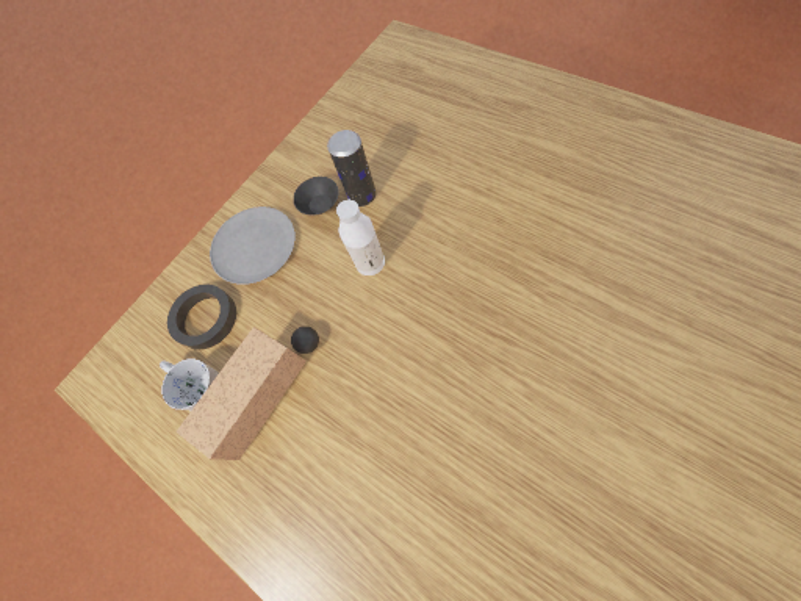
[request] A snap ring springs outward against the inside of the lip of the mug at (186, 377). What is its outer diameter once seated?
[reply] 69 mm
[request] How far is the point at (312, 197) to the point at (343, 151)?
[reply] 163 mm
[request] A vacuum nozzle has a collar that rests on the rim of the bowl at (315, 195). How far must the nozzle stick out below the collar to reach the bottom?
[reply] 26 mm
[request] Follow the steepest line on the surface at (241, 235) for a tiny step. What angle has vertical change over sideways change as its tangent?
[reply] 1 deg
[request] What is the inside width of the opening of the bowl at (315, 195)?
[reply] 81 mm
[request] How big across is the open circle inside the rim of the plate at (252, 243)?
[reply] 154 mm
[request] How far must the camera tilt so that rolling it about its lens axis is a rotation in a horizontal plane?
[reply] 24 deg
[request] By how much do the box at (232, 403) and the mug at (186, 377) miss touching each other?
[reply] 9 mm
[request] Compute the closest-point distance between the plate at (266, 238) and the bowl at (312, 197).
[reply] 25 mm
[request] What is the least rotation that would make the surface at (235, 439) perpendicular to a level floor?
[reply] 0 deg
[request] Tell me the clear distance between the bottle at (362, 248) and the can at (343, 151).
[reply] 89 mm
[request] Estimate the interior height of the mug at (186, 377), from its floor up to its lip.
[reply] 58 mm
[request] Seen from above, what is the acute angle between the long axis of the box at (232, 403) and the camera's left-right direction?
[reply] 59 deg
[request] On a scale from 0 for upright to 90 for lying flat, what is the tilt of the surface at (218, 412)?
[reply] 90 deg
